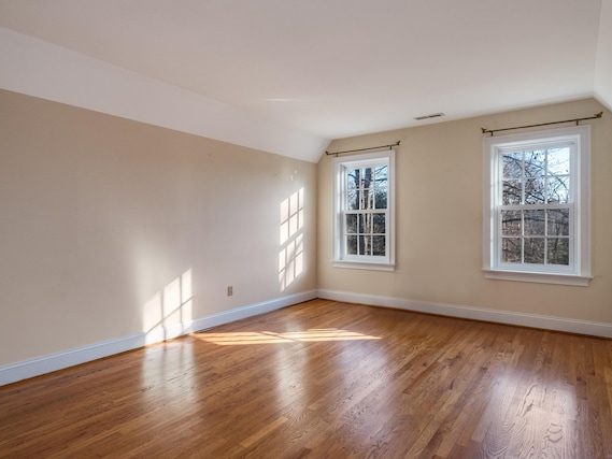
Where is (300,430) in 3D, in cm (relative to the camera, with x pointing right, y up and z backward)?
(-3, -118, -220)

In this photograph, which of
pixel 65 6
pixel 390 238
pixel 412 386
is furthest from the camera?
pixel 390 238

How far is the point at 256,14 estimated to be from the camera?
7.92 feet

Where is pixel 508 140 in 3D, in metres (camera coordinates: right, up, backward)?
(2.39, 1.05, -4.45)

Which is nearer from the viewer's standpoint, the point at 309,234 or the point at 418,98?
the point at 418,98

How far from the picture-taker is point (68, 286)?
3.14 m

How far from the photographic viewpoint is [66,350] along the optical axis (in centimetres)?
312

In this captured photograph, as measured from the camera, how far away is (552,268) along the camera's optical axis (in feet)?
14.1

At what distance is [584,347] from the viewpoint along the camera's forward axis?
3.63 meters

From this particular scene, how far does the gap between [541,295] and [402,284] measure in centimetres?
164

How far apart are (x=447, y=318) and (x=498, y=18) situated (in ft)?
11.4

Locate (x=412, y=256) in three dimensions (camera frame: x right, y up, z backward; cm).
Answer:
(147, -37, -519)

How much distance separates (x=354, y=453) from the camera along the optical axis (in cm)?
199

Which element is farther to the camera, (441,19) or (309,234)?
(309,234)

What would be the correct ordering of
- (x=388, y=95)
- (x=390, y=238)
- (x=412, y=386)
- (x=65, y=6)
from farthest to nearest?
(x=390, y=238)
(x=388, y=95)
(x=412, y=386)
(x=65, y=6)

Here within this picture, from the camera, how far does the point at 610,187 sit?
3.89 metres

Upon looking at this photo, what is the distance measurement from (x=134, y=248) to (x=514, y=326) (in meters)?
4.27

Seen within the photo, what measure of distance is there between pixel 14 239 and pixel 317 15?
9.05 feet

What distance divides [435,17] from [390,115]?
220cm

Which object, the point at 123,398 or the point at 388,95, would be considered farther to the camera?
the point at 388,95

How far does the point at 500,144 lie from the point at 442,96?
3.73ft

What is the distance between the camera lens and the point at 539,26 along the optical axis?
2590 mm

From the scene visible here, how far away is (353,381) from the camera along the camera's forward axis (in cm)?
289
